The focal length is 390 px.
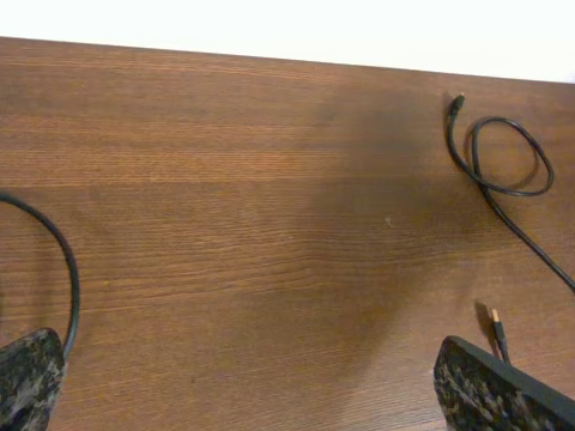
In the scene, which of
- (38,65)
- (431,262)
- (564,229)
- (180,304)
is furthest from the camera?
(564,229)

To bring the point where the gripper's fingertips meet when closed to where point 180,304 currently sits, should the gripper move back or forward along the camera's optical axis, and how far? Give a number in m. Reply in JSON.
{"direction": "forward", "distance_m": 0.214}

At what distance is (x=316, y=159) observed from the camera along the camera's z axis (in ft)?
1.330

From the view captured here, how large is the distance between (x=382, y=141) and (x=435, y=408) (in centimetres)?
27.2

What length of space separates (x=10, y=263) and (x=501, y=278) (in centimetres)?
46.9

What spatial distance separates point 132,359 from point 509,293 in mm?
385

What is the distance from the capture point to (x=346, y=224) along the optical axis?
0.391m

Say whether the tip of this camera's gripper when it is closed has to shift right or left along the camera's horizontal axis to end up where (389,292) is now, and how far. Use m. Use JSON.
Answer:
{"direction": "right", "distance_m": 0.106}

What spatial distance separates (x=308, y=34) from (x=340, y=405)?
1.179 feet

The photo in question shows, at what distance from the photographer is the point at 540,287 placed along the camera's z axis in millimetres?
452

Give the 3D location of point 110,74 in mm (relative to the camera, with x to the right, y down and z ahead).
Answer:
(-169, -134, 357)

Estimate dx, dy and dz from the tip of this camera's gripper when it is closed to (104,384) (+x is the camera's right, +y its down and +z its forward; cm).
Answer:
(-12.4, 8.9, 17.6)

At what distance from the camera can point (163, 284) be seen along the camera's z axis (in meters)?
0.310

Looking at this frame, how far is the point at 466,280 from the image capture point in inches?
16.50

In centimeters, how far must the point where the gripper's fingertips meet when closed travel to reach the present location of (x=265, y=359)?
23.9

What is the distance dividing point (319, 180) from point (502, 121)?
296 mm

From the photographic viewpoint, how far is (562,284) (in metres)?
0.466

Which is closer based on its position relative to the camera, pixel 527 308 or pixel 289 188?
pixel 289 188

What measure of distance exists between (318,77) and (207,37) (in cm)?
13.1

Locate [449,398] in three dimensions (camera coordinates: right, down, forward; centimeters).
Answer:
(3.8, 4.3, 9.3)

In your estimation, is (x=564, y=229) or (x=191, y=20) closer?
(x=191, y=20)

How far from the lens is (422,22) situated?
1.403 feet

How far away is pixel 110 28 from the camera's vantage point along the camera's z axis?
0.350 meters

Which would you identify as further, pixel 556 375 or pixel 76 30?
pixel 556 375

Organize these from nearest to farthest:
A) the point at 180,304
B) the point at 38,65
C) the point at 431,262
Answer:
the point at 180,304
the point at 38,65
the point at 431,262

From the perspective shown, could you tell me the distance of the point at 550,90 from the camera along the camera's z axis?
59.4 cm

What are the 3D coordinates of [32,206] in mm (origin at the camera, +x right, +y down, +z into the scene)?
(-203, -7, 294)
